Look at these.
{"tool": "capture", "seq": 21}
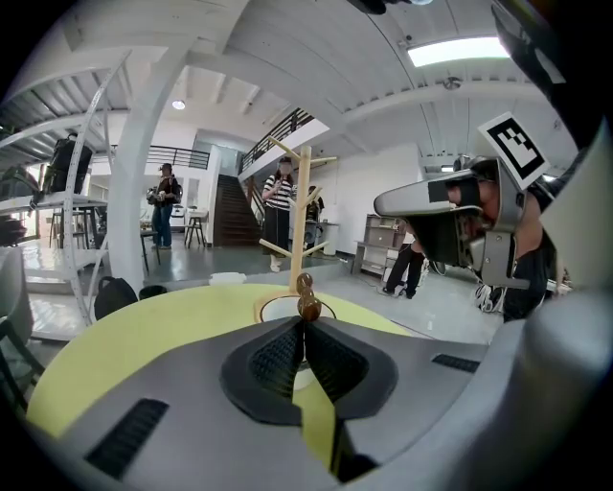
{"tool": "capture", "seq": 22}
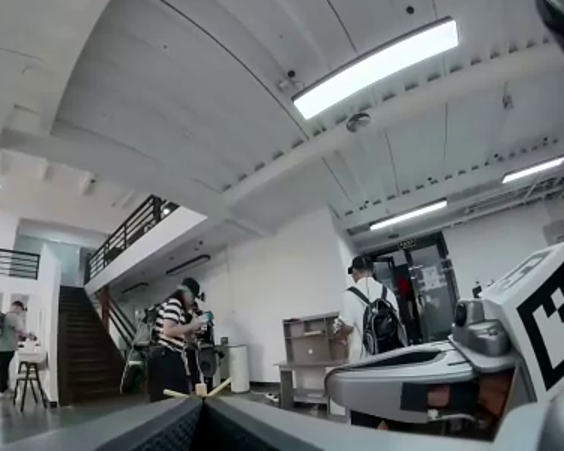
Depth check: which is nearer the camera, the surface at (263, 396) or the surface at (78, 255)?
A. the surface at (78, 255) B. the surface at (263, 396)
B
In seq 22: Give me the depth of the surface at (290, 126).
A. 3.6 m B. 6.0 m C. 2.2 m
C
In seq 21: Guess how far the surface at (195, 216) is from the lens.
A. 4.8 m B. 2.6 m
B
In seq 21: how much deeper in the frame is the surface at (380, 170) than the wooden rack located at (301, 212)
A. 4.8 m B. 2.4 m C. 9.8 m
B
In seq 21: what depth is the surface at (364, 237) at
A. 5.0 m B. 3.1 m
B
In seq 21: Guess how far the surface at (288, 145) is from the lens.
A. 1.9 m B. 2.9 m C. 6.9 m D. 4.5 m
B
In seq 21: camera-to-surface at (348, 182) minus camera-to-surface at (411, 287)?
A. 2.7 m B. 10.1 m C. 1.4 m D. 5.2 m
C
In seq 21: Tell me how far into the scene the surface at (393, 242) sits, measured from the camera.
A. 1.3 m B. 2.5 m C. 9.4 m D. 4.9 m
B
